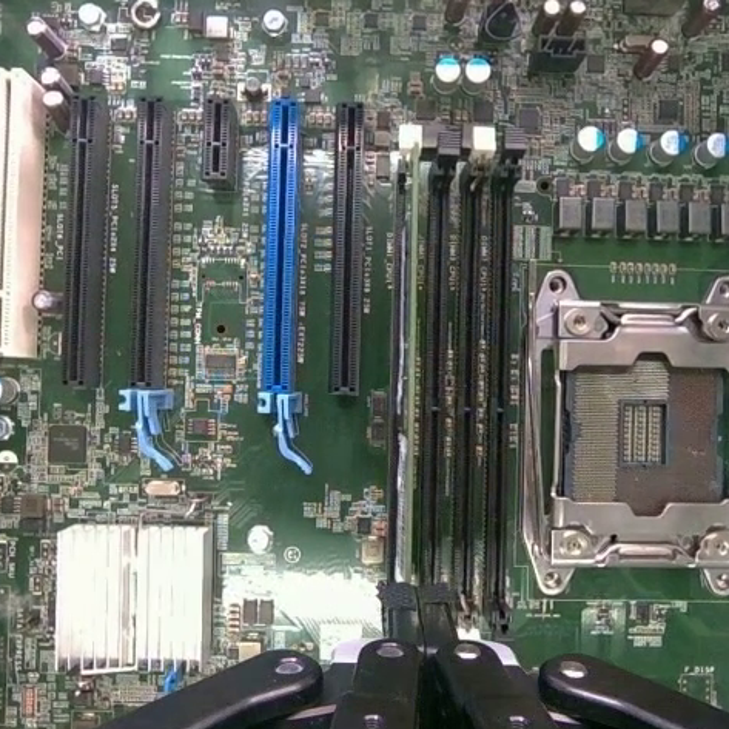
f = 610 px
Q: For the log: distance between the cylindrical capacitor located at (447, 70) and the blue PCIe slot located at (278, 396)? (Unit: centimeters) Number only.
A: 11.5
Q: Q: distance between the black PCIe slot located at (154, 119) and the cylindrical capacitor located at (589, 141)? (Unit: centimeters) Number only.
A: 13.6
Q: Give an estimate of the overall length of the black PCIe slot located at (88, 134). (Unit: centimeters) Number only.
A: 8.9
